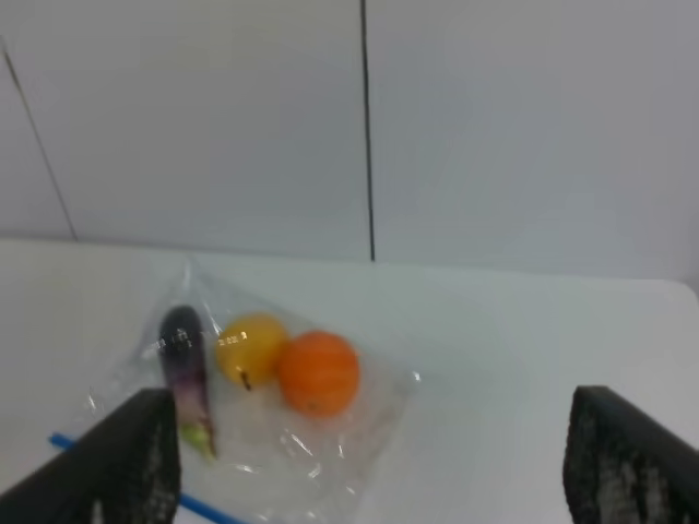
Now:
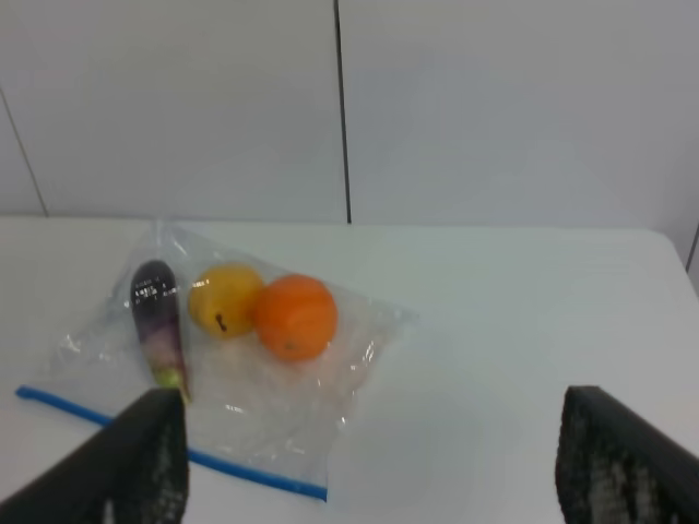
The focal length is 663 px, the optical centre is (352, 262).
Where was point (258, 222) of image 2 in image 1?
[282, 263]
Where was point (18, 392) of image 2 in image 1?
[51, 439]
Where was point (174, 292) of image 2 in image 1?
[200, 339]
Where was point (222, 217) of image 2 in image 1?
[247, 257]
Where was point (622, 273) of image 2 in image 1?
[643, 333]
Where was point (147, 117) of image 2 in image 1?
[178, 165]
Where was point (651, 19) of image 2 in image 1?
[682, 91]
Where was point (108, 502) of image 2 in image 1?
on the gripper
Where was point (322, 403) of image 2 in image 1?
[343, 466]
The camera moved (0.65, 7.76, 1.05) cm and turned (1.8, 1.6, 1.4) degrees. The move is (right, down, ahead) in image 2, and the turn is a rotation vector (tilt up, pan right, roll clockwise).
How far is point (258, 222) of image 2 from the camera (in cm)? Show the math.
In image 1: (282, 263)
Lens distortion: small
Without the rotation = (282, 263) rotated by (-1.8, -1.6, -1.4) degrees = (263, 286)
Disparity in y = 286 - 222 = 64 px
Pixels from centre = 286 - 262 = 24 px
Depth = (focal length * move down - pixels from centre * move ahead) / disparity = (663 * 7.76 - 24 * 1.05) / 64 = (5144.88 - 25.2) / 64 = 5119.68 / 64 = 80.0 cm
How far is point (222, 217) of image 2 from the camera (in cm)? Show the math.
In image 1: (247, 257)
Lens distortion: small
Without the rotation = (247, 257) rotated by (-1.8, -1.6, -1.4) degrees = (228, 281)
Disparity in y = 281 - 217 = 64 px
Pixels from centre = 281 - 262 = 19 px
Depth = (focal length * move down - pixels from centre * move ahead) / disparity = (663 * 7.76 - 19 * 1.05) / 64 = (5144.88 - 19.95) / 64 = 5124.93 / 64 = 80.1 cm
